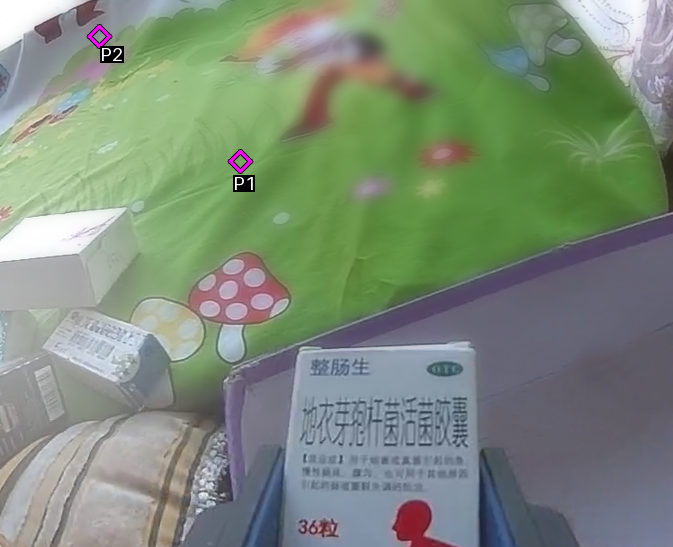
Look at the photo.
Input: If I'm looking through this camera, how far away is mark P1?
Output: 38.5 cm.
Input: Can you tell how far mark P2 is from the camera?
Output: 65.5 cm.
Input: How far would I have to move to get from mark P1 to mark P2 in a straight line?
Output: 44.5 cm.
